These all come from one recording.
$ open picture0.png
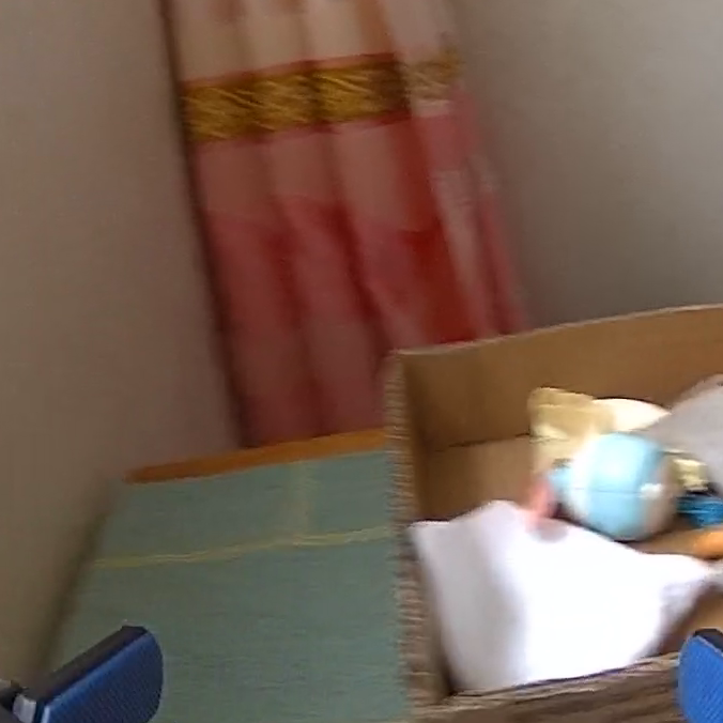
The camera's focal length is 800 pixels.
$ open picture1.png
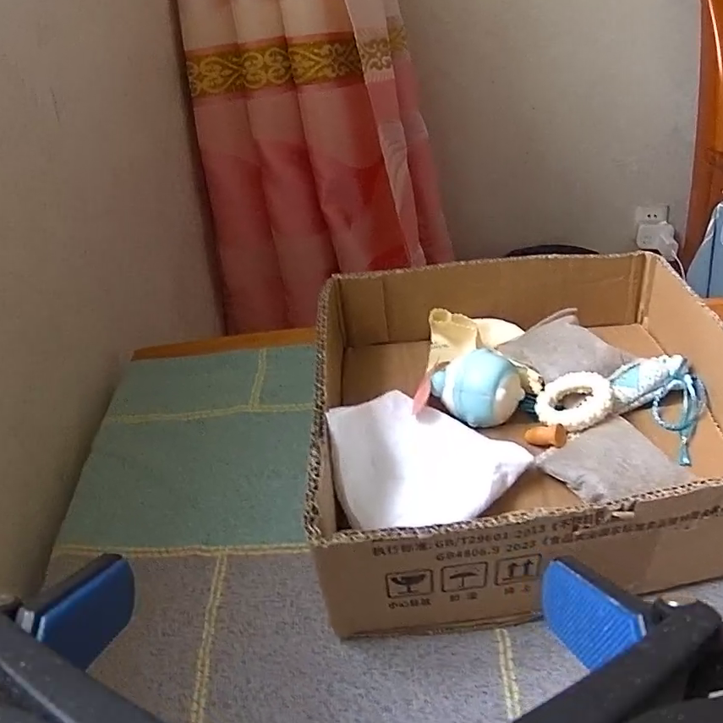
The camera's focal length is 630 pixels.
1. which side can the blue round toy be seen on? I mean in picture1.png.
right
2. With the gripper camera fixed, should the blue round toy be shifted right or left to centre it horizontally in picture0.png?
left
